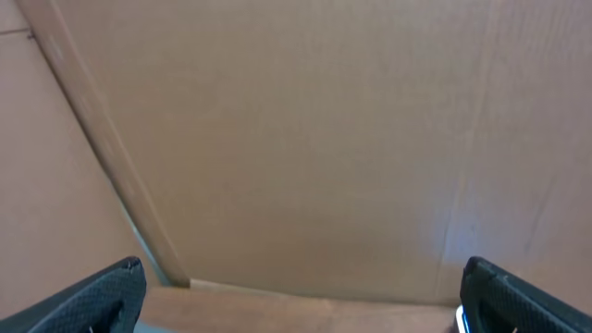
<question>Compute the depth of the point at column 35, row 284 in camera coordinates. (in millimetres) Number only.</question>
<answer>565</answer>
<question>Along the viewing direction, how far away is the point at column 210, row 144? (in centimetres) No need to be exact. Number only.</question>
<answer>59</answer>
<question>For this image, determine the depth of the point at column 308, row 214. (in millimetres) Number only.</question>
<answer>621</answer>
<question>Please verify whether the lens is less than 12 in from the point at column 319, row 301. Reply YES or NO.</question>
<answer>NO</answer>
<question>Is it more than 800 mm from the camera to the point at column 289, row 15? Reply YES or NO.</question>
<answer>NO</answer>
